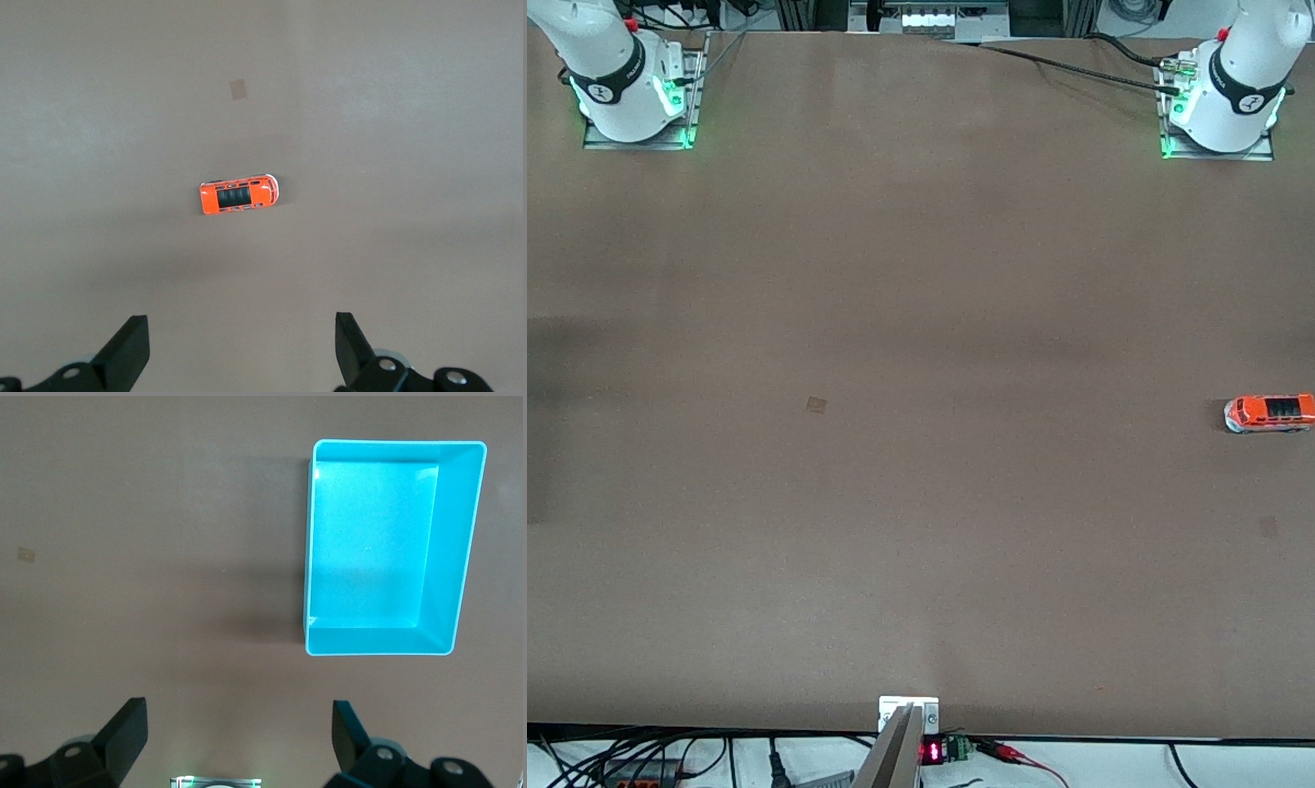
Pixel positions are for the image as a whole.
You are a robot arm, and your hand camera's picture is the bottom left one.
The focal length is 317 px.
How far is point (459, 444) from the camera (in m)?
0.429
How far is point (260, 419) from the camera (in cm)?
51.7
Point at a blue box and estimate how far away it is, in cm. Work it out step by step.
Location: (462, 551)
Edges: (391, 654), (398, 441)
Apparent size = √((398 - 391)² + (654 - 441)²) = 213 px
Real size ≈ 32.5 cm
Depth = focal length · real size / apparent size = 317 · 32.5 / 213 = 48.4 cm
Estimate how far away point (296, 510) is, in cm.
55.2
